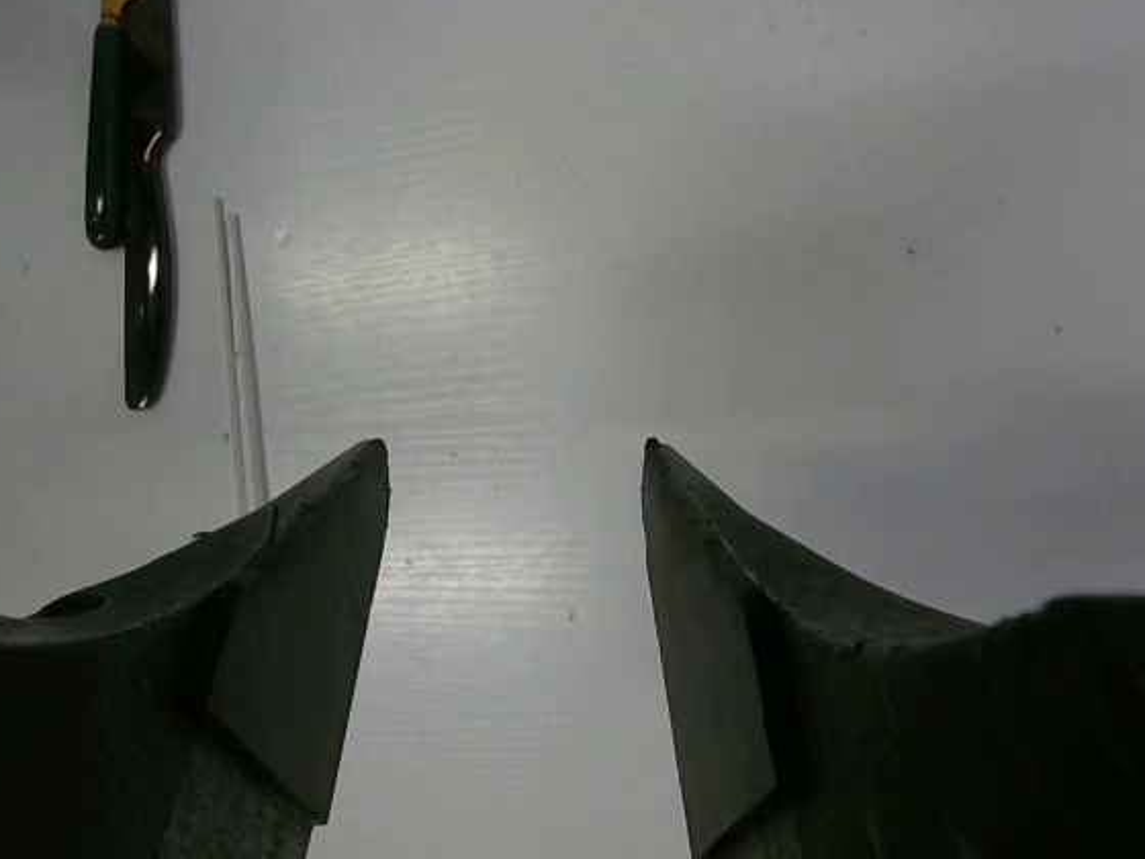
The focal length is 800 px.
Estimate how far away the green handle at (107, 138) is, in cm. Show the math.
Real size ≈ 8.3 cm
Edges: (107, 21), (107, 248)
Size in the image = 248 - 21 = 227 px
Depth = focal length * real size / size in the image = 800 * 8.3 / 227 = 29.3 cm
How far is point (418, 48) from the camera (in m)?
0.278
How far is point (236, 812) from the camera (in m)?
0.079
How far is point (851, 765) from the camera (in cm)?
5.4
